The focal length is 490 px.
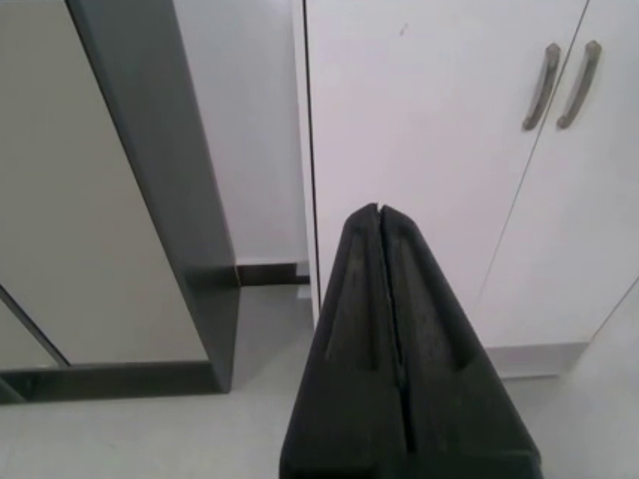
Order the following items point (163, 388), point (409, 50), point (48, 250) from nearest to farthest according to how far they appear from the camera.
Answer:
1. point (409, 50)
2. point (48, 250)
3. point (163, 388)

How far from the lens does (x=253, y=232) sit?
3.571 feet

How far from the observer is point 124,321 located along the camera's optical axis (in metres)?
0.798

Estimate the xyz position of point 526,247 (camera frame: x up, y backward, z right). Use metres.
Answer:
(-0.012, -0.708, 0.303)

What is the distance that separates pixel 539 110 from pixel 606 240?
0.299 metres

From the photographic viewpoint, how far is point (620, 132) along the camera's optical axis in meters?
0.551

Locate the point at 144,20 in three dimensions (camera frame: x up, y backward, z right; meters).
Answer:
(0.257, -0.584, -0.205)

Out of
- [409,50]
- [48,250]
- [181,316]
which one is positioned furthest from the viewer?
[181,316]

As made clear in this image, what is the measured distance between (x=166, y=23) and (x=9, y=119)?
25.6 cm

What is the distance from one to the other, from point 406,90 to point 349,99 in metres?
0.058

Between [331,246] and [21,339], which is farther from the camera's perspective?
[21,339]

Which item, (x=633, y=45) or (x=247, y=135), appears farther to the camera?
(x=247, y=135)

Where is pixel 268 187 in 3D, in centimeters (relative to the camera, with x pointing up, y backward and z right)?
(10.3, -99.2, -10.2)

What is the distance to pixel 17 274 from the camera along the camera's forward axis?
0.702 m

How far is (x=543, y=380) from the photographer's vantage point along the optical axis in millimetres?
1038

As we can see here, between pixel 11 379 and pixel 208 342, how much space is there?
0.420 m

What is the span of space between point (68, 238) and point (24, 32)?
28.2 cm

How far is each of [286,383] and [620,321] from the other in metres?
0.784

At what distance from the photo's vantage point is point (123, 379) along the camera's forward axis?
1.006 metres

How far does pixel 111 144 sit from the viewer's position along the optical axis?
53.1 cm

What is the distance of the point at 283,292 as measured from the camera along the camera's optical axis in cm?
119.2

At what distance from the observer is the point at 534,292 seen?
0.800 meters
